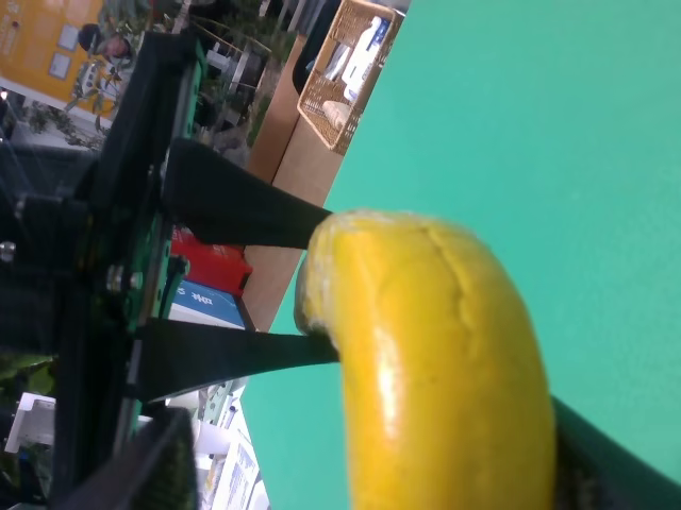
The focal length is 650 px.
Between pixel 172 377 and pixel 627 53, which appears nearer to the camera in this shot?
pixel 172 377

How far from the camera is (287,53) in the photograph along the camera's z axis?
4.74 metres

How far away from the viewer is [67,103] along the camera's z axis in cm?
435.3

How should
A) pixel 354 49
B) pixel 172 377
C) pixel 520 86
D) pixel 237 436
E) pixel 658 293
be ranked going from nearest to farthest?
pixel 172 377 < pixel 658 293 < pixel 520 86 < pixel 237 436 < pixel 354 49

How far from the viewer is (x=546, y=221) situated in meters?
0.37

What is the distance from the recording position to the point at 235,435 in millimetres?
1337

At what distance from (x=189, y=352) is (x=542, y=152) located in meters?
0.26

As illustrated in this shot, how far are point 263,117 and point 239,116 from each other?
0.28 meters

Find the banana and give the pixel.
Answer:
(436, 362)

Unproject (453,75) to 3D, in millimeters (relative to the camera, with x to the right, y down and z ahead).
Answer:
(92, -148, 533)

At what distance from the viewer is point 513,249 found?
0.39 metres

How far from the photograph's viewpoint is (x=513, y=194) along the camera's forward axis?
16.11 inches

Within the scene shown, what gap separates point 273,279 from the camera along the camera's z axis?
3.35 metres

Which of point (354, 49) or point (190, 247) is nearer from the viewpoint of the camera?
point (354, 49)

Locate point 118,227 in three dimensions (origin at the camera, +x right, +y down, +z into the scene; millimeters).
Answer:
(-76, -10, 223)

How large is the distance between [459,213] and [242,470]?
933mm

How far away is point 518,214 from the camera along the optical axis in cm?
39.9

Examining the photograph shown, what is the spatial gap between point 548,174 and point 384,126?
25.9cm
